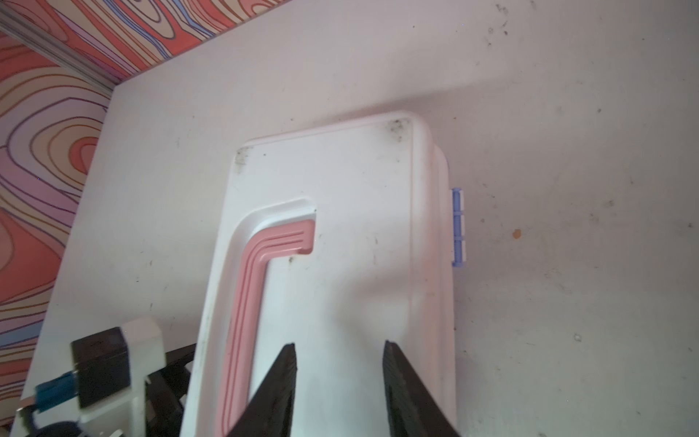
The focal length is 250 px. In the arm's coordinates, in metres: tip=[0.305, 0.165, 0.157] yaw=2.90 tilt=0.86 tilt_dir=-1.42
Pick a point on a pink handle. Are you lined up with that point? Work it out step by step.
Pink handle: pixel (285, 240)
Where the gripper would land if it went straight down: (352, 348)
Error right in the image ≈ -0.040 m
Error up in the image ≈ 0.051 m
Image right, in the arm's axes = (cos(yaw), sin(yaw)) = (cos(2.90), sin(2.90)) = (-0.971, 0.239)
Image up, in the arm's axes = (-sin(yaw), cos(yaw)) = (-0.239, -0.971)
Move = error right × image right + error up × image up = -0.040 × (-0.971, 0.239) + 0.051 × (-0.239, -0.971) = (0.027, -0.059) m
Target = tip + move = (0.305, 0.165) + (0.027, -0.059) = (0.332, 0.106) m
Distance to move = √(0.027² + (-0.059)²) = 0.065 m
Lined up (within 0.02 m)? 0.065 ≥ 0.02, so no
